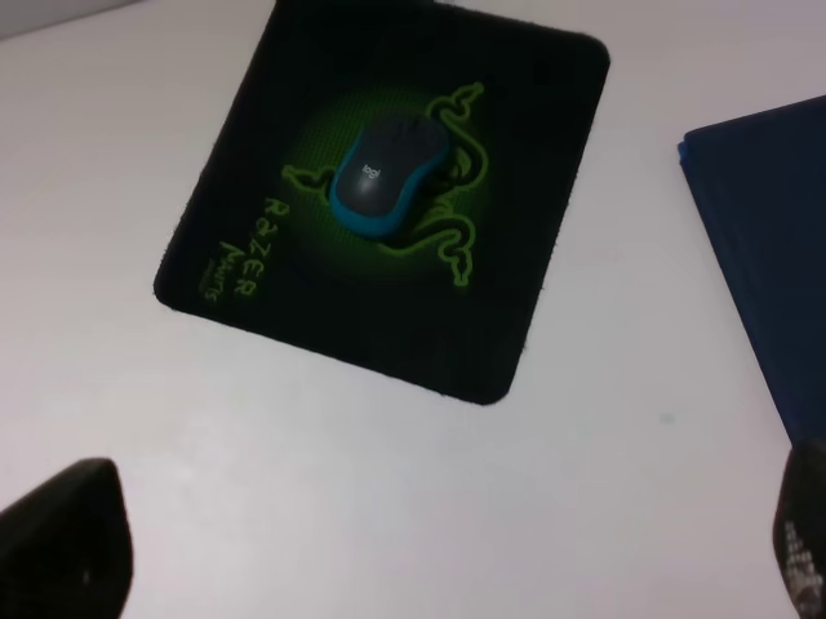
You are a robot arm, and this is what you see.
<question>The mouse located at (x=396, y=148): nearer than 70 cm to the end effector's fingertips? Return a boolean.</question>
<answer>true</answer>
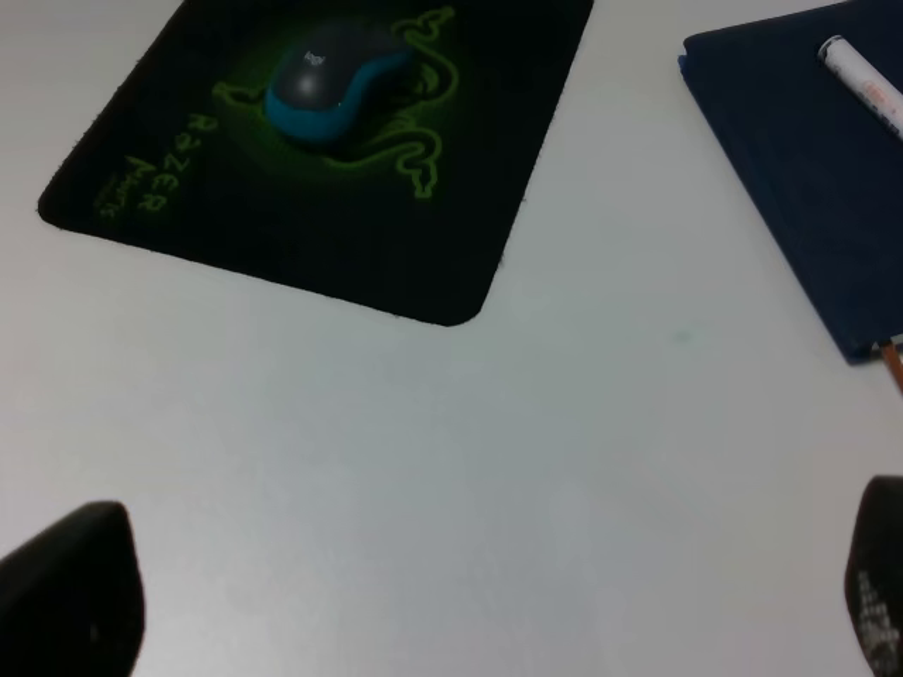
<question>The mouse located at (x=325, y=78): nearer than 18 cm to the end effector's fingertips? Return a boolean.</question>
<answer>false</answer>
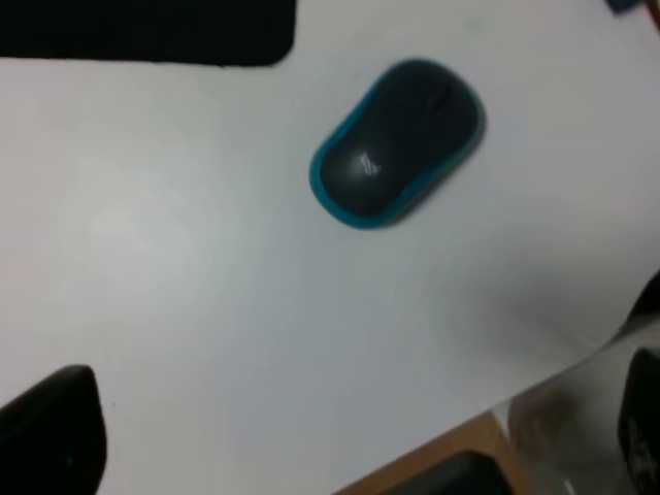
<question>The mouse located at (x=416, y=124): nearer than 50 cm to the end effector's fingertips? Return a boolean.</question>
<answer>true</answer>
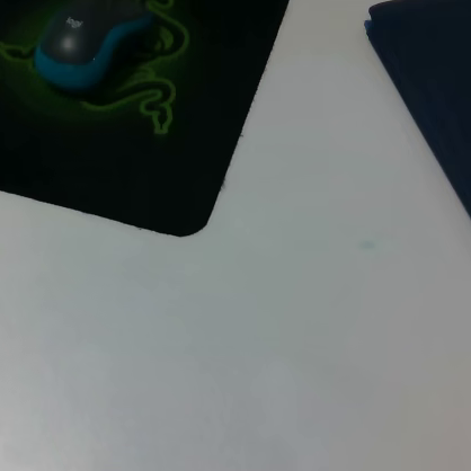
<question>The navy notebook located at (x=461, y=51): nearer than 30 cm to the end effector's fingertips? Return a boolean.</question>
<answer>false</answer>
